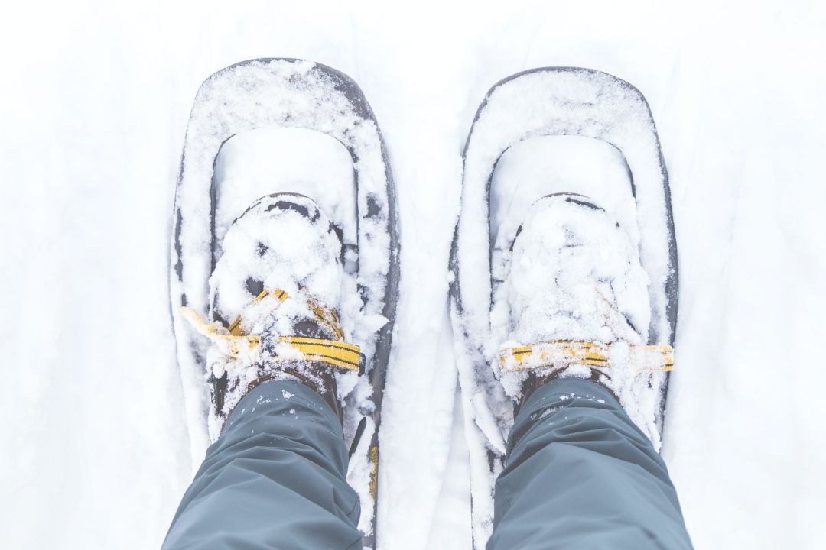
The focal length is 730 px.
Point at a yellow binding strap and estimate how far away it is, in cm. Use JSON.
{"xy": [283, 343], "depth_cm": 60.7}
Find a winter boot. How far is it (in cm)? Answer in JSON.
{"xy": [277, 305], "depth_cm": 64.3}
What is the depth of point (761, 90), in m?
0.710
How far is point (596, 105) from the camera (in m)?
0.677
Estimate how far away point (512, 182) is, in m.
0.715
